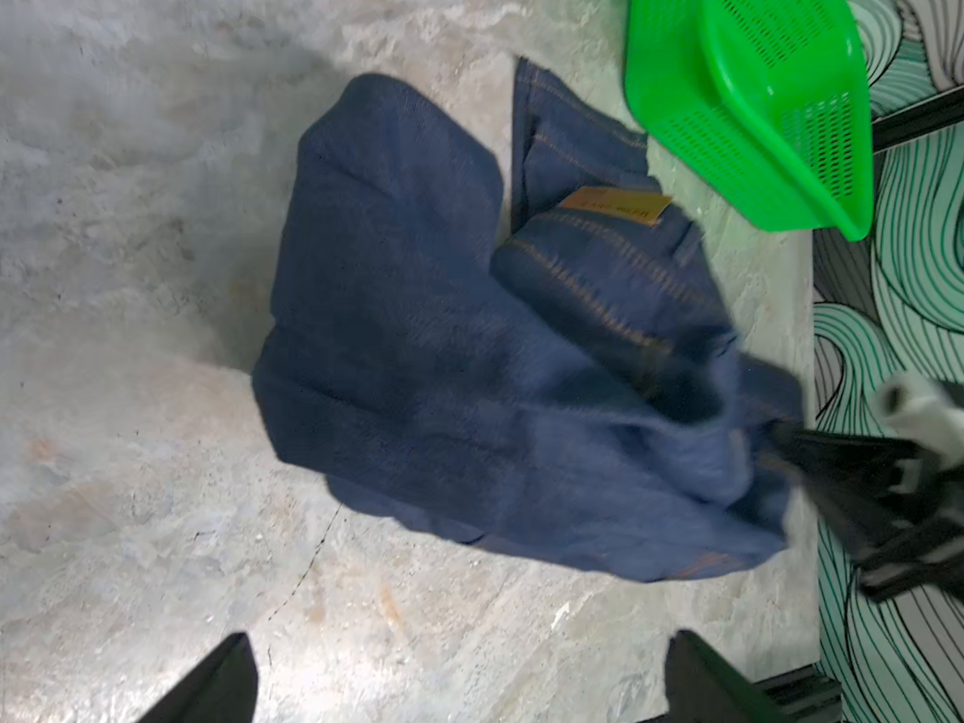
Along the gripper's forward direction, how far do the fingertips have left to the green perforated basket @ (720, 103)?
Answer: approximately 14.8 inches
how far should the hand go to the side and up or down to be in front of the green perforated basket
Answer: 8.5 inches right, 3.9 inches up
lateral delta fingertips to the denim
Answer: 0.9 inches right
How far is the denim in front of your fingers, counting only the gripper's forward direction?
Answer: approximately 3.1 inches
